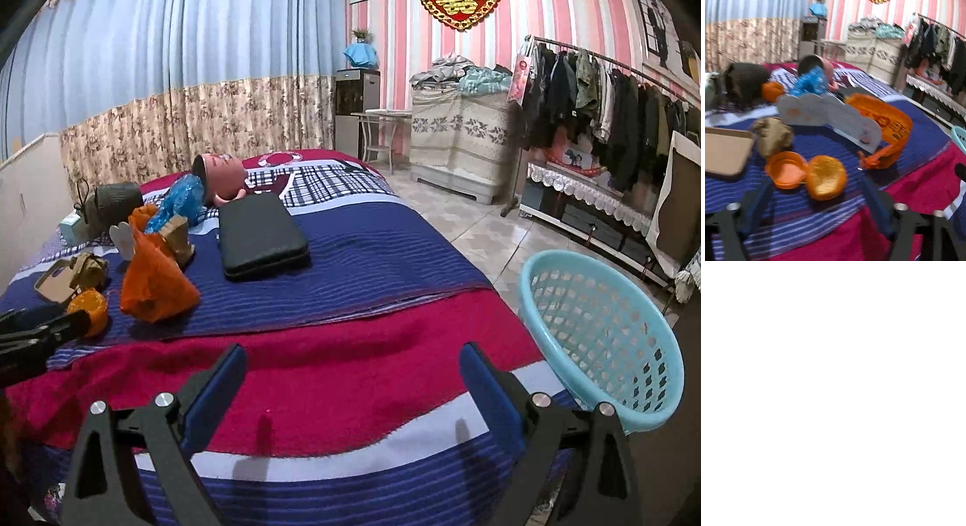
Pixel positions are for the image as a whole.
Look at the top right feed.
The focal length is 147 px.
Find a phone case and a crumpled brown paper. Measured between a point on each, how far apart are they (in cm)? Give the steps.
Phone case: at (708, 151), depth: about 15.5 cm
Crumpled brown paper: at (774, 137), depth: about 13.9 cm
Difference in the image plane: about 10.4 cm
Depth difference = 15.5 - 13.9 = 1.6 cm
Total distance = sqrt(difference in the image plane^2 + depth difference^2) = sqrt(10.4^2 + 1.6^2) = 10.5 cm
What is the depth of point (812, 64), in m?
0.29
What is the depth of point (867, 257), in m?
0.09
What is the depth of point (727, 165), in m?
0.14
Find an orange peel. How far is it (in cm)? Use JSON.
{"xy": [814, 177], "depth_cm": 12.6}
